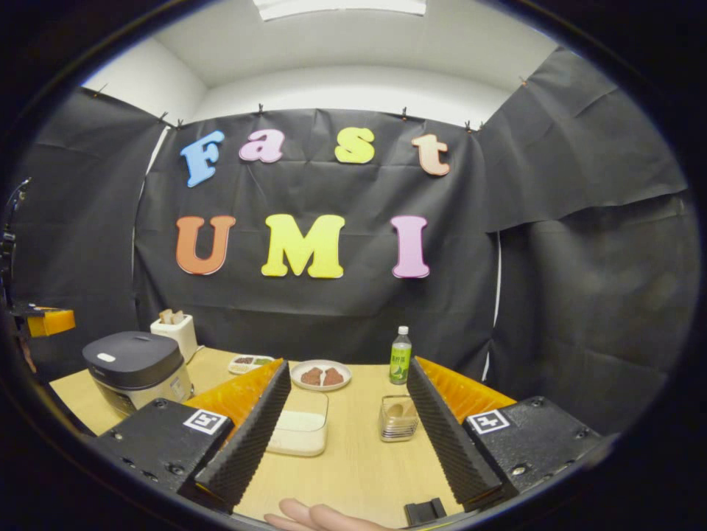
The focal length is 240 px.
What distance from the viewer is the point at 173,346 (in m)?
0.38

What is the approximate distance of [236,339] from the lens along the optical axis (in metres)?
0.92

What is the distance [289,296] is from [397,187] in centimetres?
73.3

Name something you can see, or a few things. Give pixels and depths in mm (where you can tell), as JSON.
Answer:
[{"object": "wooden table", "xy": [353, 472]}, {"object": "rice box", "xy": [298, 431], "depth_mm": 336}, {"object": "cooker", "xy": [132, 361]}, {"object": "holder", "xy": [399, 418], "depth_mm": 366}]

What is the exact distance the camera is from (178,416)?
5.0 cm

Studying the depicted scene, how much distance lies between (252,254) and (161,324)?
523mm

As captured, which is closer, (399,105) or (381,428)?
(381,428)

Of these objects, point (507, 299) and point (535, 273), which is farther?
point (507, 299)

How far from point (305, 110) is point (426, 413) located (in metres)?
1.37

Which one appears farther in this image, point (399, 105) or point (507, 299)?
point (399, 105)

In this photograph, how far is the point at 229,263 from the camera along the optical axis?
0.94 metres

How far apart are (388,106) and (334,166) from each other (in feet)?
1.92

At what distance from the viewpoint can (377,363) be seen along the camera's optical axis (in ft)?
3.25

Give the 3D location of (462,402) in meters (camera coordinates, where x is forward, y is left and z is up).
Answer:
(0.083, -0.051, -0.071)

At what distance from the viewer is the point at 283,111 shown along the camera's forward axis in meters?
0.95

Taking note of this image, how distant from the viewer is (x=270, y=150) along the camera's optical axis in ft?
3.15

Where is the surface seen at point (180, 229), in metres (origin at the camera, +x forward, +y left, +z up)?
(0.888, 0.820, 0.200)

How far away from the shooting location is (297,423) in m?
0.38
